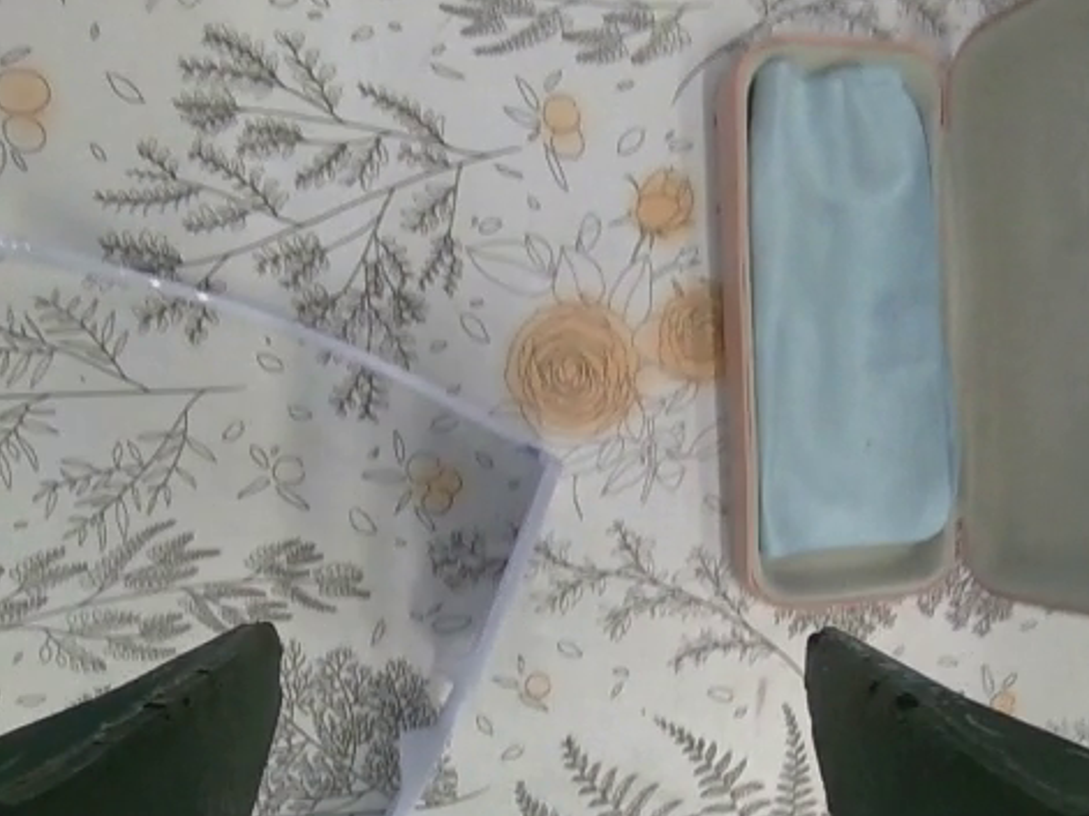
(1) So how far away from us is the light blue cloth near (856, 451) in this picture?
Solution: 28.1 cm
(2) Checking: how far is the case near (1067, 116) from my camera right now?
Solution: 23.1 cm
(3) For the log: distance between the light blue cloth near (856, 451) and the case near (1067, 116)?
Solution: 10.4 cm
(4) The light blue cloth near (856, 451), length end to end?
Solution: 14.6 cm
